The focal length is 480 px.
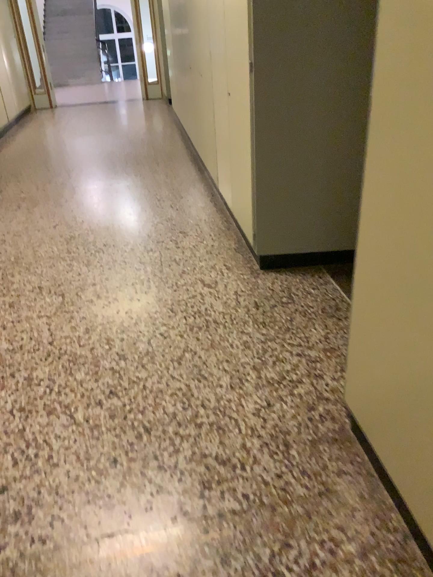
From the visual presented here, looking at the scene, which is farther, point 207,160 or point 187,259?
point 207,160

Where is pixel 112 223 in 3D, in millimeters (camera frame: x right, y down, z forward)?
(-812, -467, 3791)

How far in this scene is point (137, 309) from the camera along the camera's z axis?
263cm

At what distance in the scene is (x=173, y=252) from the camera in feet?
10.6

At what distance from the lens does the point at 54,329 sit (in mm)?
2512

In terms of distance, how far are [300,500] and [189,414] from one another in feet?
1.81

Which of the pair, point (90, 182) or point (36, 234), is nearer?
point (36, 234)

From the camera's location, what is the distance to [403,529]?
55.6 inches

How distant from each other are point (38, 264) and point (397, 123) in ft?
8.74

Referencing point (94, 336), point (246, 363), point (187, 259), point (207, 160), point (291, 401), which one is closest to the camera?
point (291, 401)

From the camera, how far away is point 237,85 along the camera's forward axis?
9.25 ft

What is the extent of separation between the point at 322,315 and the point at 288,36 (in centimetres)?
140

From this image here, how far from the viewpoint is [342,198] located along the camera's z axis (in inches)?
109

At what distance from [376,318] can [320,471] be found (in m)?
0.61

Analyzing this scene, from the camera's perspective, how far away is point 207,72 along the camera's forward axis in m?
3.91

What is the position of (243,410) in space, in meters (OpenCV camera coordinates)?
(0.11, 0.51, 1.91)

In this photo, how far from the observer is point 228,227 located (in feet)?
11.7

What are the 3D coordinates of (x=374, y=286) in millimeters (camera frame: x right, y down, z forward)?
(447, 11, 1350)

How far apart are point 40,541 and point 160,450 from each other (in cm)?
47

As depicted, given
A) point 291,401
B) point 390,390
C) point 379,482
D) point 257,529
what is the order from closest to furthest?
point 390,390 → point 257,529 → point 379,482 → point 291,401

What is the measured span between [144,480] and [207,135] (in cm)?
337

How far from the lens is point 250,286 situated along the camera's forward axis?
109 inches
